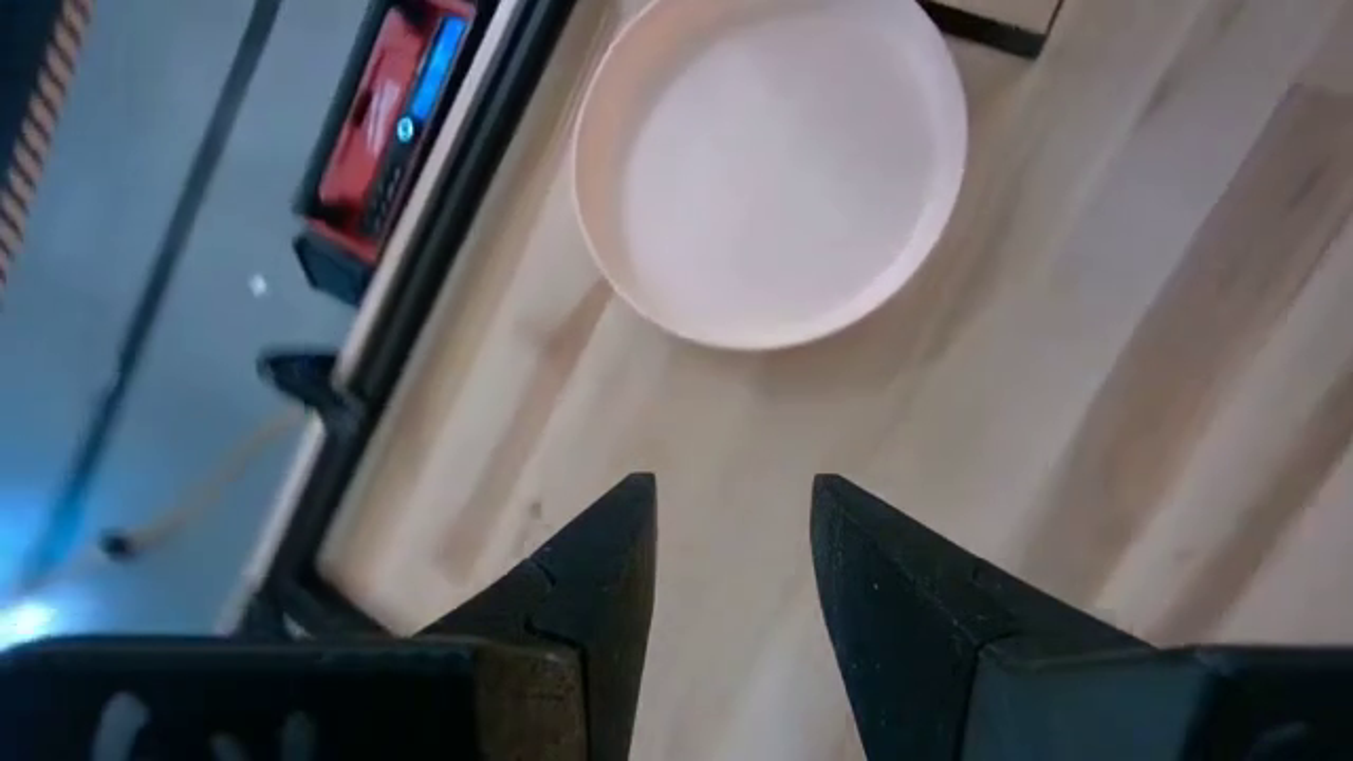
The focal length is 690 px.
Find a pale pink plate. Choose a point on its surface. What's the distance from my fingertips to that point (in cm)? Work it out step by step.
Where the fingertips would meet: at (744, 506), depth ~ 11.0 cm
Pale pink plate: at (772, 163), depth ~ 33.7 cm
Forward = object depth - fingertip depth = 33.7 - 11.0 = 22.7 cm
Right of the fingertips ~ 3.5 cm
Down from the fingertips ~ -12.9 cm
Distance = sqrt(forward**2 + right**2 + down**2) = sqrt(22.7**2 + 3.5**2 + (-12.9)**2) = 26.3 cm
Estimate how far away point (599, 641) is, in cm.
6.1
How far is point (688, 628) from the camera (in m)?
0.350
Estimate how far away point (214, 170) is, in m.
1.568
